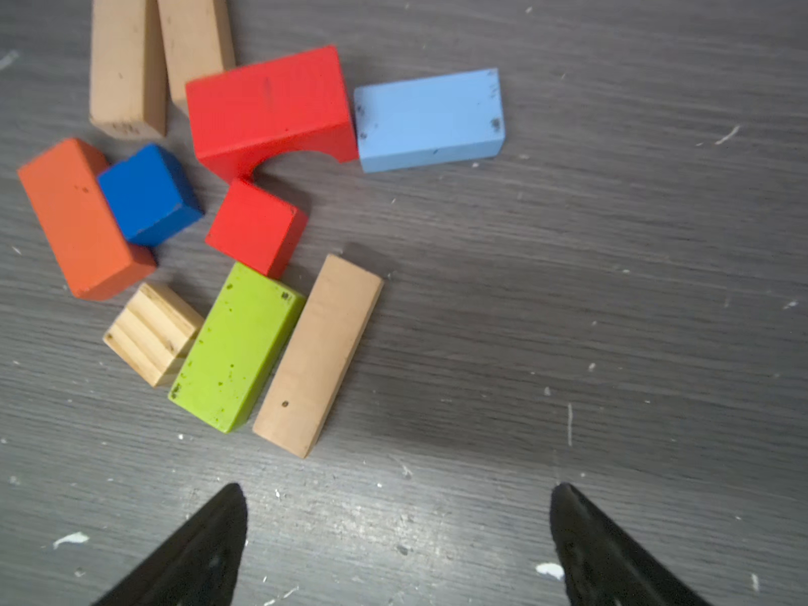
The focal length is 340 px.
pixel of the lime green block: <237, 346>
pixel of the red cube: <256, 228>
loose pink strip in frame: No
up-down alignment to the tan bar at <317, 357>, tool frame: Up: 0.9 cm
